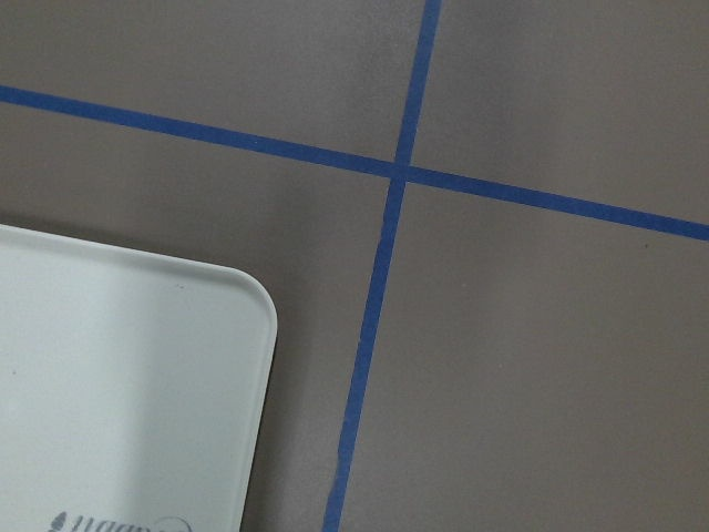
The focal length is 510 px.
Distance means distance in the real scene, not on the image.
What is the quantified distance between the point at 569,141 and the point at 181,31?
0.25m

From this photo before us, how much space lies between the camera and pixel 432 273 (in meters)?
0.32

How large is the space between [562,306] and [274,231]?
7.31 inches

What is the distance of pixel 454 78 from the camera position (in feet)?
1.05

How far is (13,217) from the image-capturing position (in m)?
0.31

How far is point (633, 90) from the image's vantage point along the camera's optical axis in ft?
1.05

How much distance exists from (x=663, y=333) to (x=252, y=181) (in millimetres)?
275

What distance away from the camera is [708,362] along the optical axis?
1.054 ft

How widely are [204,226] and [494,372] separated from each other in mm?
202

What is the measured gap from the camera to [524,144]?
0.32 m

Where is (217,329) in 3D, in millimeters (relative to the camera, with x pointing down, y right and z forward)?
(40, -84, 312)

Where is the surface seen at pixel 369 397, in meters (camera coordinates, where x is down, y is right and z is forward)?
(0.083, 0.009, 0.317)

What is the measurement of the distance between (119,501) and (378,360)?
180mm

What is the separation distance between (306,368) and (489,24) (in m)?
0.24

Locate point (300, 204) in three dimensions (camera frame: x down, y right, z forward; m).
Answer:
(-0.037, -0.034, 0.317)

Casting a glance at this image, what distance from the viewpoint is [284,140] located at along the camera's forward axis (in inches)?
12.51

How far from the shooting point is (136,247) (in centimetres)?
31.5

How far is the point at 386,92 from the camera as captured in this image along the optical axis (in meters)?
0.32
